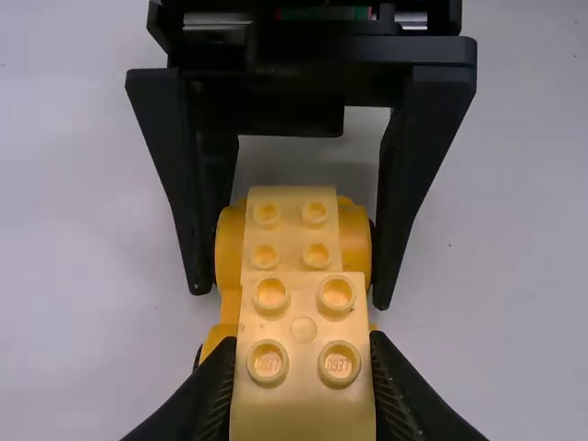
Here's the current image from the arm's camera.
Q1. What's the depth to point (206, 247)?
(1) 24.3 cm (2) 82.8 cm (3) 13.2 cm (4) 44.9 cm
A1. 3

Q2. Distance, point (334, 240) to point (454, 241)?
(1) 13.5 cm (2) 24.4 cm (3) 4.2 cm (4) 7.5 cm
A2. 4

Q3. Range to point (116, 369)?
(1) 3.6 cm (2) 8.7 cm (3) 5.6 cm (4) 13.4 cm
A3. 4

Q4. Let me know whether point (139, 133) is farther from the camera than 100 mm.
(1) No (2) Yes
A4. 2

